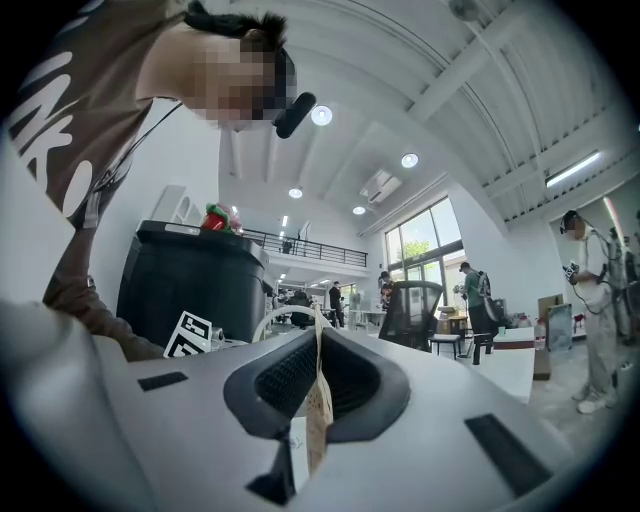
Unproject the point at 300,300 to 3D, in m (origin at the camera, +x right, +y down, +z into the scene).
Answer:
(-0.491, 1.208, 3.770)

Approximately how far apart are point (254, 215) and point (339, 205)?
3782 millimetres

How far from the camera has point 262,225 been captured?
6.17 meters

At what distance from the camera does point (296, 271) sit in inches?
241.41

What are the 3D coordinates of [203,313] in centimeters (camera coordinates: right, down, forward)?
(-36.9, 19.1, 39.4)

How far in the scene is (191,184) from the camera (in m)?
1.51

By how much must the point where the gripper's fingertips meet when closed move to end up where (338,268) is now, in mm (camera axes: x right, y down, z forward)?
(765, 553, 5929)

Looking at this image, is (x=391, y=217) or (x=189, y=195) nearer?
(x=189, y=195)

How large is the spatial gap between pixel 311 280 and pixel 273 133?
19.610ft

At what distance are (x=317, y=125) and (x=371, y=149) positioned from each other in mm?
1815

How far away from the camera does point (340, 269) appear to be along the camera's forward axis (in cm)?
604.0

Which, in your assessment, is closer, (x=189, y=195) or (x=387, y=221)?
(x=189, y=195)

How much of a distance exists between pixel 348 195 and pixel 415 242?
323.9 cm

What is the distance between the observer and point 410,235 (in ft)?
16.39

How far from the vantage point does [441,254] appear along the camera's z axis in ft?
12.15

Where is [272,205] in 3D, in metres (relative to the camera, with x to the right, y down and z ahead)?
(-2.005, -2.043, 6.132)

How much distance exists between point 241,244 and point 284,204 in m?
6.25

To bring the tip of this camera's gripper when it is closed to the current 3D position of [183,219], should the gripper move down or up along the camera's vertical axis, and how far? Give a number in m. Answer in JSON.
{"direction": "up", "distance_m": 0.467}

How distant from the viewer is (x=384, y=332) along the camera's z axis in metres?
0.75

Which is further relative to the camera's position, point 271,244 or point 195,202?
point 271,244

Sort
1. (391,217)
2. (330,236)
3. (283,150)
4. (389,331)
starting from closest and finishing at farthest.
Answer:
1. (389,331)
2. (283,150)
3. (391,217)
4. (330,236)

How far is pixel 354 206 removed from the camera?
259.04 inches

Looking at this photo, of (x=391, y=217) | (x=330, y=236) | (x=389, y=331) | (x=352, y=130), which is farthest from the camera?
(x=330, y=236)

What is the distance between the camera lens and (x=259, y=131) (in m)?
3.98

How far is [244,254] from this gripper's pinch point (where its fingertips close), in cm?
43.5

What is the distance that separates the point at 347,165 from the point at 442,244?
398.0cm

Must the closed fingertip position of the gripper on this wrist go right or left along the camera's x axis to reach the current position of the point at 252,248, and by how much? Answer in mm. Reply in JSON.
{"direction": "left", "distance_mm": 214}
